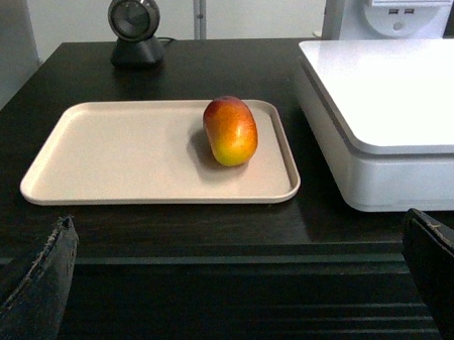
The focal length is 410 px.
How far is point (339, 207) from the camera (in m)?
0.42
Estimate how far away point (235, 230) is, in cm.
39.4
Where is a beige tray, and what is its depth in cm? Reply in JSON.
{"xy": [131, 158], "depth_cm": 49.6}
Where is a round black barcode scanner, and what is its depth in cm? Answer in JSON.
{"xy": [134, 27], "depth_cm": 72.7}
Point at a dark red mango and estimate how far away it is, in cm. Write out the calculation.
Location: (231, 131)
Edge pixels: (207, 139), (256, 123)
Size in the image = √((256 − 207)² + (139 − 123)²) = 52 px
Real size ≈ 5.9 cm
Depth = focal length × real size ÷ size in the image = 410 × 5.9 ÷ 52 = 46.5 cm
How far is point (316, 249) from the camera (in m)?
0.38
